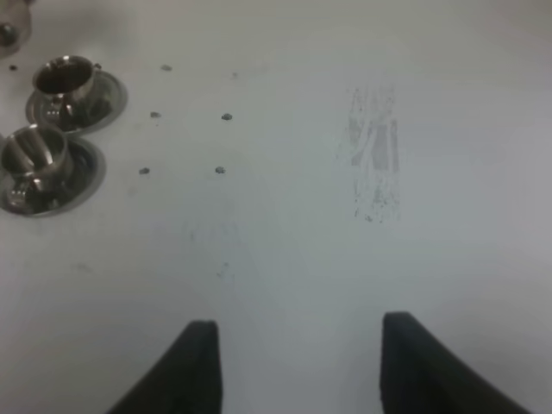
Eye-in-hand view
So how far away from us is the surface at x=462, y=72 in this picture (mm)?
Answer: It's about 531 millimetres away.
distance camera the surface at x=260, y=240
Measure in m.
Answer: It's 0.419 metres away.
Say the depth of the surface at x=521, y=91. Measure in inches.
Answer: Approximately 20.1 inches.
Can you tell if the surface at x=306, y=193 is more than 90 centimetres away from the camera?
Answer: no
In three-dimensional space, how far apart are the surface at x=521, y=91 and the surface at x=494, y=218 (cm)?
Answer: 16.2 centimetres
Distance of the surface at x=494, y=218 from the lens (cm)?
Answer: Somewhere near 42.2 centimetres.
